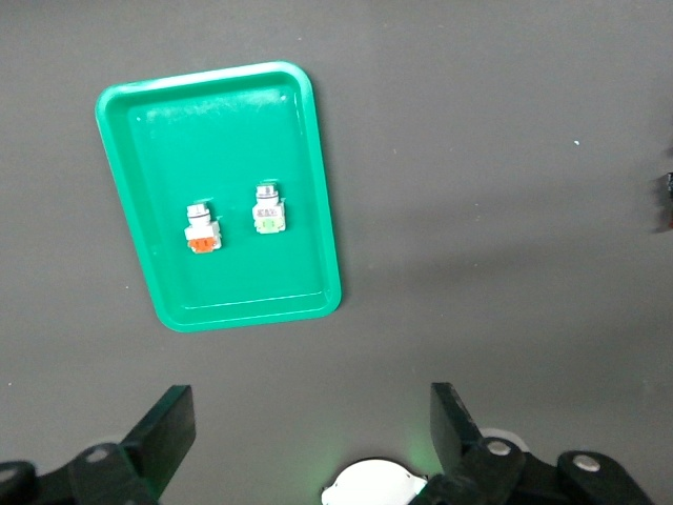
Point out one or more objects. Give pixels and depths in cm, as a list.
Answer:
- tray (232, 147): 52.4 cm

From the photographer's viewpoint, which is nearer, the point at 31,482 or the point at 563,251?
the point at 31,482

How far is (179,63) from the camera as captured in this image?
49.2 centimetres

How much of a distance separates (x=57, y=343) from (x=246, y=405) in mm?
306

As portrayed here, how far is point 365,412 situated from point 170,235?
16.03 inches

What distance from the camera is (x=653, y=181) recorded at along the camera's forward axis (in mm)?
533

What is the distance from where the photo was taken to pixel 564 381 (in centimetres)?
63.7

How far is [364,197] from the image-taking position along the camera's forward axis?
0.55 metres

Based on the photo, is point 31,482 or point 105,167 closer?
point 31,482

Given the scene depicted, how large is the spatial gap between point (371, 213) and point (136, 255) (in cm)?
33.7

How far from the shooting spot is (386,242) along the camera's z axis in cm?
56.6

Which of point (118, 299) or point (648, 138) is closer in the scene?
point (648, 138)

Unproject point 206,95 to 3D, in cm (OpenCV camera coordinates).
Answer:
(-16.4, -20.0, 50.0)

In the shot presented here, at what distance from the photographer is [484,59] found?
1.602ft

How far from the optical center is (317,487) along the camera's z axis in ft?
2.35

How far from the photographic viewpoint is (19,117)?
0.51 metres

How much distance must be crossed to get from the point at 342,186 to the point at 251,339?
0.27m

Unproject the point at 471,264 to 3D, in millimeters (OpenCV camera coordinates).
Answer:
(186, 11, 575)
